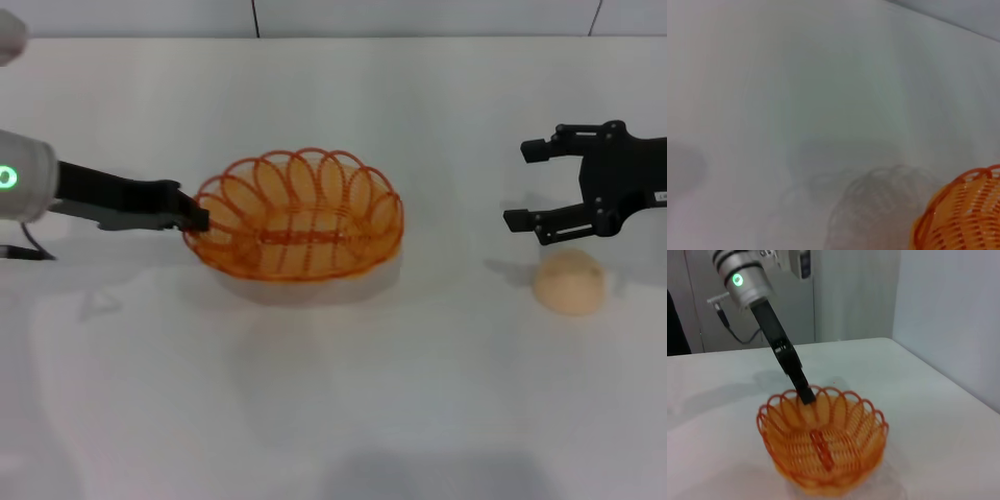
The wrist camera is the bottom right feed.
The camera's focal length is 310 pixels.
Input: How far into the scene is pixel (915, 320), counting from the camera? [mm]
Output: 724 millimeters.
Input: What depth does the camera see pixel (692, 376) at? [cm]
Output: 58.5 centimeters.
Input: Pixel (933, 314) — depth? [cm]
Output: 65.9 centimeters.
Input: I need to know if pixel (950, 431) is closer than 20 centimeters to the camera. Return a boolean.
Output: False
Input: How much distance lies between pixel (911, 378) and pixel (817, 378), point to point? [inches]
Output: 7.3 inches.
